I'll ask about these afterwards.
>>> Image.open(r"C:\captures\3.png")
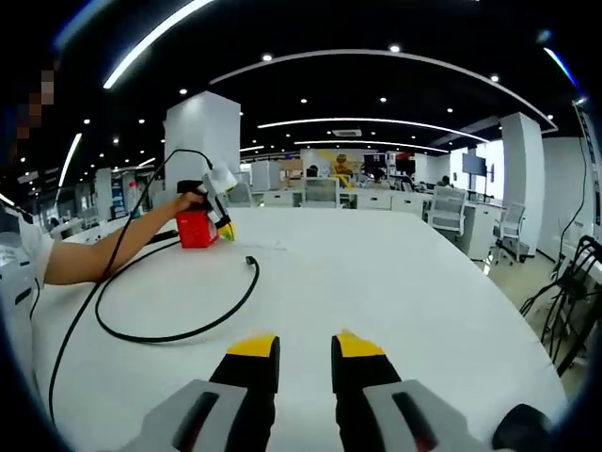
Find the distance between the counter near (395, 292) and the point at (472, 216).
The direct distance between the counter near (395, 292) and the point at (472, 216) works out to 2.51 m.

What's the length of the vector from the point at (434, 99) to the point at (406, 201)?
The distance from the point at (434, 99) to the point at (406, 201) is 2.95 m.

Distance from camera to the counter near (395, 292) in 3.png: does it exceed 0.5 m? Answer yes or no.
no

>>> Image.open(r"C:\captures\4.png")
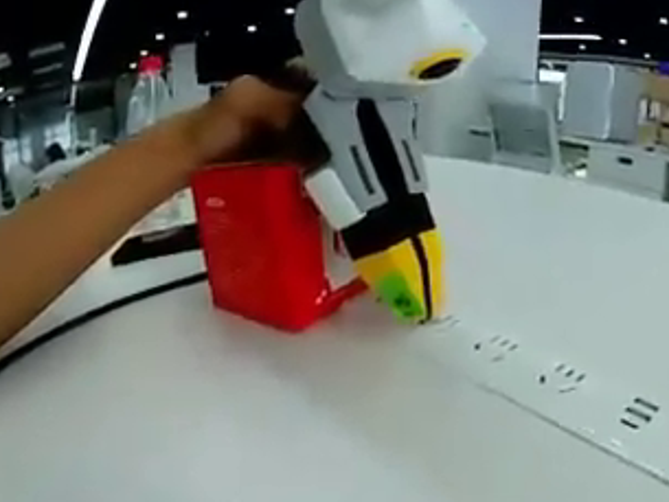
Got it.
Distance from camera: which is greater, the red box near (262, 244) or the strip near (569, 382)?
Given the red box near (262, 244) and the strip near (569, 382), the farther one from the lens is the red box.

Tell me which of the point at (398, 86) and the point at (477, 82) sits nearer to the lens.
In this photo, of the point at (398, 86) and the point at (477, 82), the one closer to the camera is the point at (398, 86).

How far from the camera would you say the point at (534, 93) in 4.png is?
The estimated depth of the point at (534, 93) in 4.png from the camera is 2.12 m.

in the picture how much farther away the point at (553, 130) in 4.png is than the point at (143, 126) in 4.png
The point at (553, 130) in 4.png is more remote from the camera than the point at (143, 126) in 4.png by 1.47 m.

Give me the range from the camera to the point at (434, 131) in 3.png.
Seen from the camera, the point at (434, 131) in 3.png lies at a depth of 4.28 m.

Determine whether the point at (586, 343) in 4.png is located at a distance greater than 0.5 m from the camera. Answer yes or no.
no

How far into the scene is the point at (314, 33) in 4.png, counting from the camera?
The depth of the point at (314, 33) in 4.png is 0.21 m.

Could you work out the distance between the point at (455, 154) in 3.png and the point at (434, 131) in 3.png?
Between the point at (455, 154) in 3.png and the point at (434, 131) in 3.png, the distance is 0.98 m.

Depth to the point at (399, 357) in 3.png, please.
From the lens, the point at (399, 357) in 3.png is about 0.16 m away.

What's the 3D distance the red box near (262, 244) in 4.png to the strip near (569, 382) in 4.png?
Taking depth into account, the red box near (262, 244) in 4.png and the strip near (569, 382) in 4.png are 0.18 m apart.

